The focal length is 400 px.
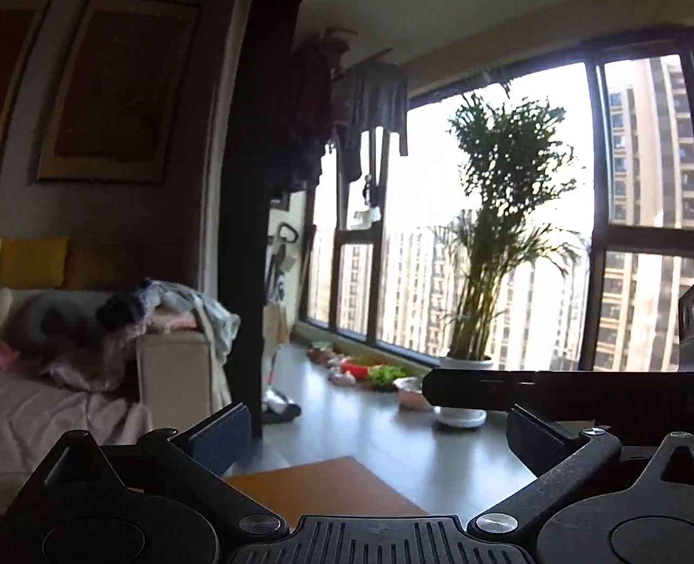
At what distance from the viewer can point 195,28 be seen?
1.782 metres

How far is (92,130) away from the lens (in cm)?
159.2

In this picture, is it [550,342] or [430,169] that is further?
[430,169]

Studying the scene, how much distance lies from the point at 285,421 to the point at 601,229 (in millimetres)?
1969

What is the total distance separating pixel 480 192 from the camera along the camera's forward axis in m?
2.176

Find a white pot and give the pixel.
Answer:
(470, 364)

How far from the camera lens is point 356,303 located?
3874 mm

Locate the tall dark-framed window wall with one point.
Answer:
[597, 212]

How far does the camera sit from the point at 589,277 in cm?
179.0

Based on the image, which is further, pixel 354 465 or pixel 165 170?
pixel 165 170

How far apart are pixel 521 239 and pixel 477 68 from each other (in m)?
1.193

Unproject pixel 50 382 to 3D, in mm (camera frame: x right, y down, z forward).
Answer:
(-1023, 318, 1072)

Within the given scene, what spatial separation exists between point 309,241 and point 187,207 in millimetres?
3053

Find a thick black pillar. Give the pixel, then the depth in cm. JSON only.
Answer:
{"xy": [258, 196], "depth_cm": 179.0}

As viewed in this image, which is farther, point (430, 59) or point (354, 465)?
point (430, 59)

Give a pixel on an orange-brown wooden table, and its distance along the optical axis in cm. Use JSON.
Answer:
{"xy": [323, 487], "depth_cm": 62.4}

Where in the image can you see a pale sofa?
(26,412)

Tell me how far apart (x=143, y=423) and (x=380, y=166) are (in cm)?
293.4

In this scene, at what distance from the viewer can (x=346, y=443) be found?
193.8 centimetres

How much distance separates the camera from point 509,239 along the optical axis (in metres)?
2.052

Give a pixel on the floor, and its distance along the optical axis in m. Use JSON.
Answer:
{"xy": [362, 427], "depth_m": 2.168}

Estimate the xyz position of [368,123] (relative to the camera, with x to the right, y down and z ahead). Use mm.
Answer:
(130, -1050, 2522)

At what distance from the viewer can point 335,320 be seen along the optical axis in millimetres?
4170
